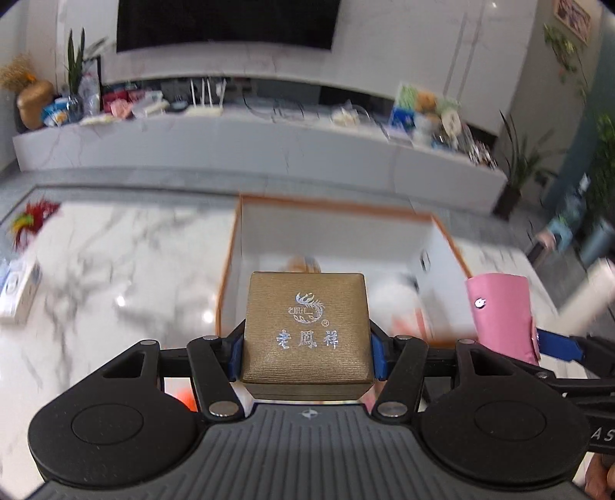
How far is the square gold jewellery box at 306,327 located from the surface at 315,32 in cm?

146

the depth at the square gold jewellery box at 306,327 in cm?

12

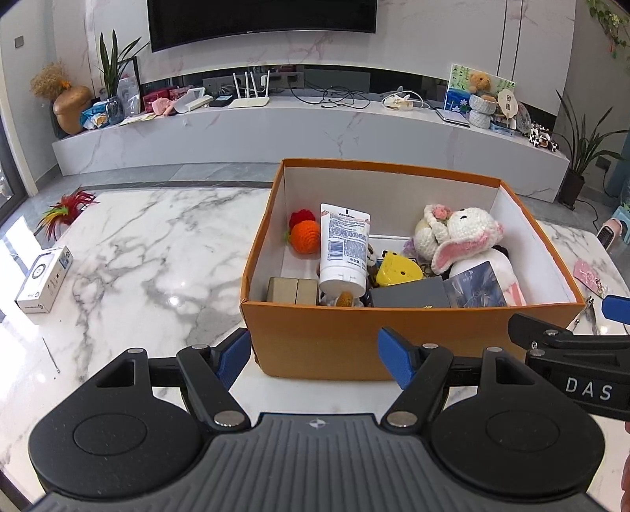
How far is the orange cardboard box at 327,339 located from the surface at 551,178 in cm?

177

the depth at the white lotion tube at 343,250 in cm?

27

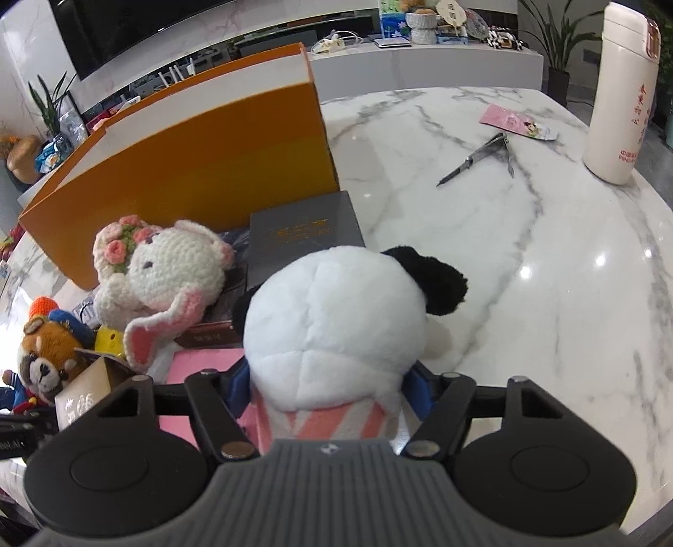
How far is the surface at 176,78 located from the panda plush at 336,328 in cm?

174

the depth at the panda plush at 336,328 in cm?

10

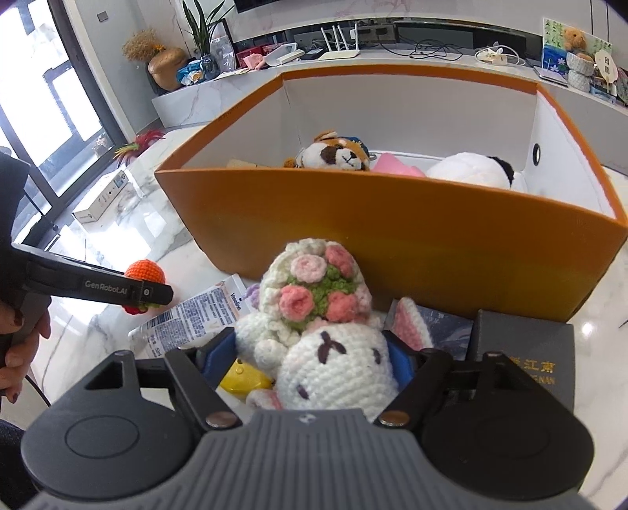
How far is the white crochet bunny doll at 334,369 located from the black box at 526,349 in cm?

12

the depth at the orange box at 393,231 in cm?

14

